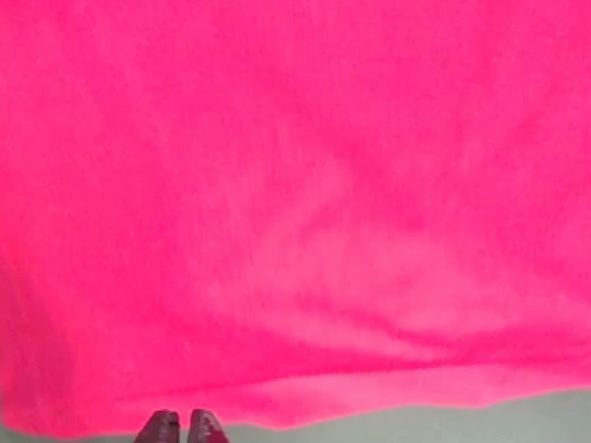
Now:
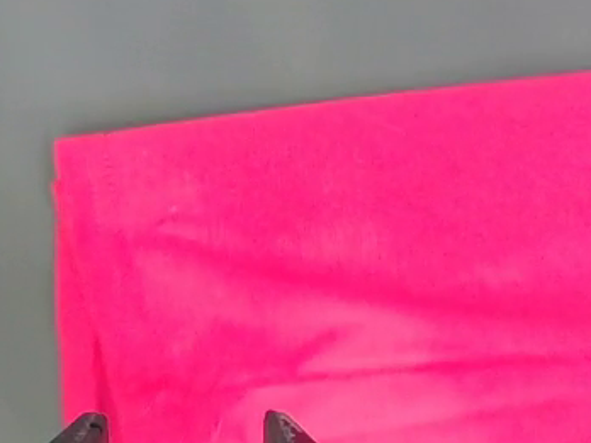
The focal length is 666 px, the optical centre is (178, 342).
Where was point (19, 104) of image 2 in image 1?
out of view
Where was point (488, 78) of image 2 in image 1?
out of view
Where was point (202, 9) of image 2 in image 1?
out of view
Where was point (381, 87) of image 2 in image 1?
out of view
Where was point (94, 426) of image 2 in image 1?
on the gripper
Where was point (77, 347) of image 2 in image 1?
out of view
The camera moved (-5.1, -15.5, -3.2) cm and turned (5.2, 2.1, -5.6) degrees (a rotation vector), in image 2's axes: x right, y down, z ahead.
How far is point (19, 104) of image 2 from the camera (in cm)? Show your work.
Same point in image 1: out of view, so can't triangulate
Depth ≈ 25.3 cm
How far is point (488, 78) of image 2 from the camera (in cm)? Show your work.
Same point in image 1: out of view, so can't triangulate
Depth ≈ 23.4 cm
